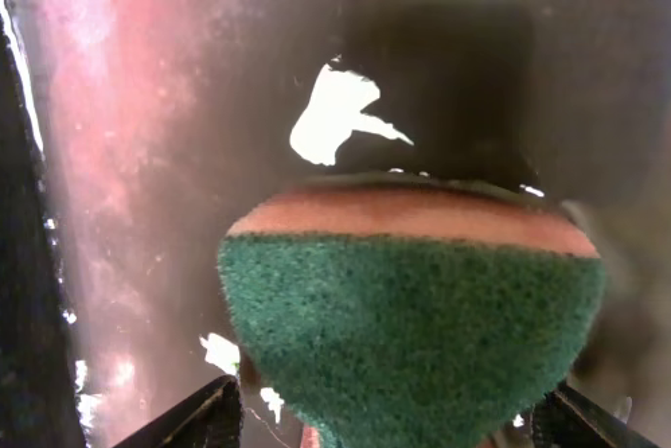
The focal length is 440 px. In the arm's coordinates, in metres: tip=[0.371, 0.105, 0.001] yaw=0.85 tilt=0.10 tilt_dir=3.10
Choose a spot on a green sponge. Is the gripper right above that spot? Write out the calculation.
Green sponge: at (412, 335)
Where the gripper would land: (386, 387)
Offset right in the image: about 0.006 m
Offset up in the image: about 0.032 m
Image right, in the arm's axes = (cos(yaw), sin(yaw)) = (cos(0.85), sin(0.85)) = (0.660, 0.751)
Image up, in the arm's axes = (-sin(yaw), cos(yaw)) = (-0.751, 0.660)
Move = offset right * image right + offset up * image up = 0.006 * (0.660, 0.751) + 0.032 * (-0.751, 0.660) = (-0.020, 0.026) m
Goal = tip + move = (0.371, 0.105) + (-0.020, 0.026) = (0.351, 0.131) m
Length of the move = sqrt((-0.020)^2 + 0.026^2) = 0.033 m
Lined up (within 0.02 m)? 0.033 >= 0.02, so no
